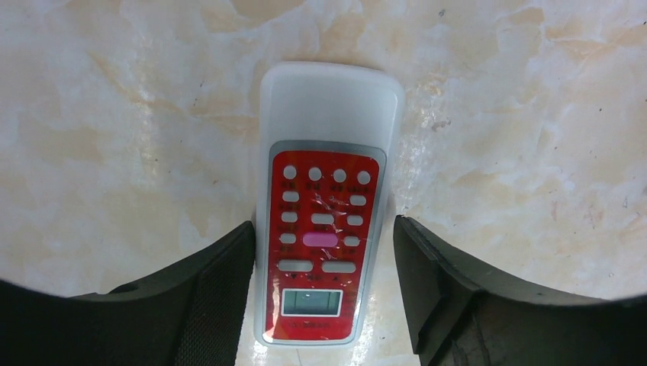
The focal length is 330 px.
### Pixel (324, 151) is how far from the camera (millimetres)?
Approx. 128mm

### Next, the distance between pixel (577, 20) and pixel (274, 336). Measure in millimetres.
Approx. 190mm

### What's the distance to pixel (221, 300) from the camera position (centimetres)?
Approx. 9.7cm

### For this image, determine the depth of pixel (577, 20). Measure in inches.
Approx. 5.2in

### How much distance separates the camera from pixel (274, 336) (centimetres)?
Approx. 15.4cm

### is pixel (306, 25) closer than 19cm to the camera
Yep

